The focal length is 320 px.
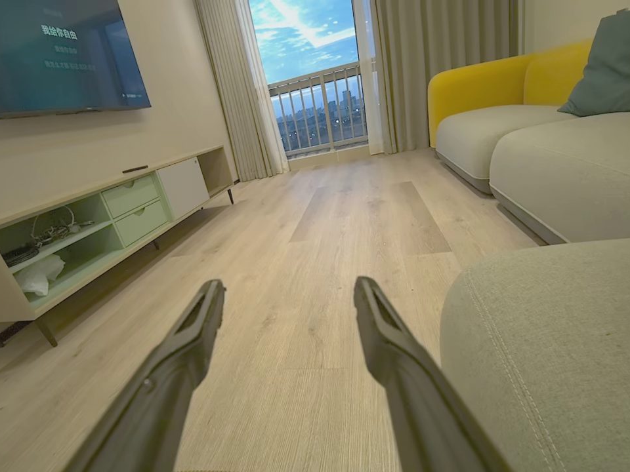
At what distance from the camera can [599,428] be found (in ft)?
0.77

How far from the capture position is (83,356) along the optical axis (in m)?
1.05

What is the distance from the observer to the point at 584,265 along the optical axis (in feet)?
1.34

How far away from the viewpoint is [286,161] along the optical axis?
3713mm

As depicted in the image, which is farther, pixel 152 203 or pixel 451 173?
pixel 451 173

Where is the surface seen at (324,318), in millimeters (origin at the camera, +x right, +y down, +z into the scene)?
(28, 257, 1017)

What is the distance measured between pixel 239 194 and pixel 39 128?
1.74 meters

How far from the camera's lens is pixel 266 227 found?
6.477ft

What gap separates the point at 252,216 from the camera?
226.8 cm

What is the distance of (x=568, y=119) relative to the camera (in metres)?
1.43

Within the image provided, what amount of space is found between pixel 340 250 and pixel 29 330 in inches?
55.85

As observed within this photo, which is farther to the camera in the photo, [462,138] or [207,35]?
[207,35]

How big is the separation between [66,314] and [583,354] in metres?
1.76

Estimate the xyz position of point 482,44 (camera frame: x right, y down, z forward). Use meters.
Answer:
(1.590, -1.829, 3.180)

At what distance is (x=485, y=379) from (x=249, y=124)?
3548 mm

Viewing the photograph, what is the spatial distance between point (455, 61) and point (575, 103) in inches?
83.09

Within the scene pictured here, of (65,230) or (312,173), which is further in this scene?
(312,173)

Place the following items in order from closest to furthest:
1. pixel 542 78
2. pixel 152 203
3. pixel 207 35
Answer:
pixel 152 203 → pixel 542 78 → pixel 207 35

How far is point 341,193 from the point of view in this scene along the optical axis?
238.2 cm

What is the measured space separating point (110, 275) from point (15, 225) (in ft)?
2.02

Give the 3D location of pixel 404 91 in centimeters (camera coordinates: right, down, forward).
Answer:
(91.2, -148.7, 340.6)

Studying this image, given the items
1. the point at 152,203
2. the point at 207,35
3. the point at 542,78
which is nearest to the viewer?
the point at 152,203

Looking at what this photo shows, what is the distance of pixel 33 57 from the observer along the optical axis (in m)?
1.38
